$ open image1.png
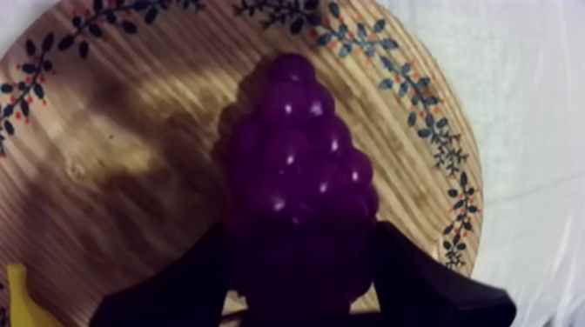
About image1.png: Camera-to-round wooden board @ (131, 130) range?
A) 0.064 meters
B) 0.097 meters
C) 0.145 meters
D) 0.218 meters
C)
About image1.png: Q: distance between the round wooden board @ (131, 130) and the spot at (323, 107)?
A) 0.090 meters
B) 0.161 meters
A)
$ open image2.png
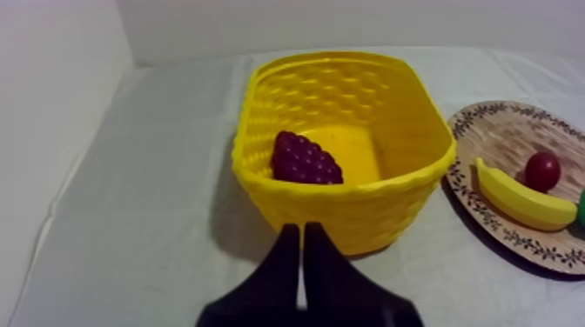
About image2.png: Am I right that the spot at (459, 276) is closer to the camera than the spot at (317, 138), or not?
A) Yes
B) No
A)
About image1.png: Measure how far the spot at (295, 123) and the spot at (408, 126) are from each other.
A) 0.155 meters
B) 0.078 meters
B)
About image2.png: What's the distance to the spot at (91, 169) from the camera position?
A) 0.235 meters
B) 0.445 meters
B)
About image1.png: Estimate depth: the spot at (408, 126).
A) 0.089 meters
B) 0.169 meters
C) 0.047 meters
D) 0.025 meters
B)
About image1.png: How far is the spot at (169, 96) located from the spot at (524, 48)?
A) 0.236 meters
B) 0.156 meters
A)
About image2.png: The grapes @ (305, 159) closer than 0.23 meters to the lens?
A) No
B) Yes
A)
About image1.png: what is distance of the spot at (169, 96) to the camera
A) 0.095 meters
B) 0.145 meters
B)
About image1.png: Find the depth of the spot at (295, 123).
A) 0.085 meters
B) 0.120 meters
B)
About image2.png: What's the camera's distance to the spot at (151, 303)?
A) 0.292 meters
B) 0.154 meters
A)
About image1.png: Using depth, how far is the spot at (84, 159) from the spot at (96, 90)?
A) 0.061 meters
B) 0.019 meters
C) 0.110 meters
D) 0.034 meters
D)
